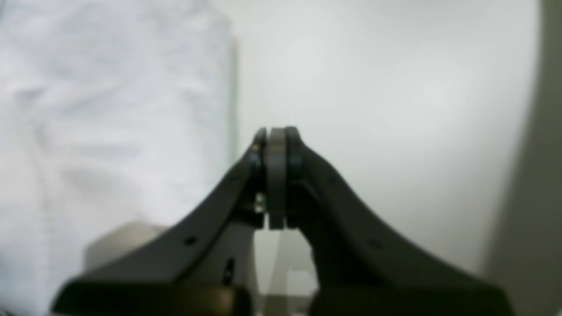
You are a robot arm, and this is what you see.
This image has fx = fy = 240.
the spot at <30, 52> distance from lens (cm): 22.6
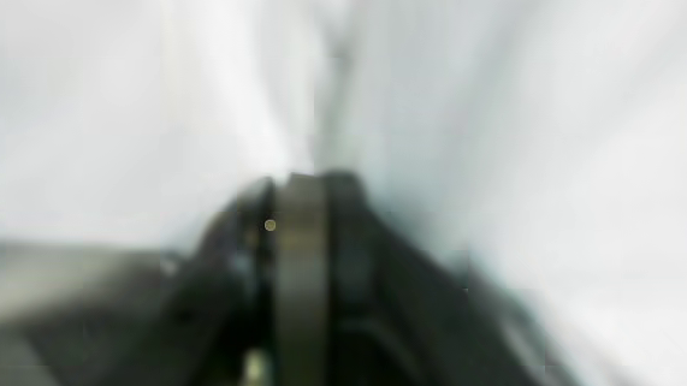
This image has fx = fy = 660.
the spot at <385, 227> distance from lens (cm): 10.0
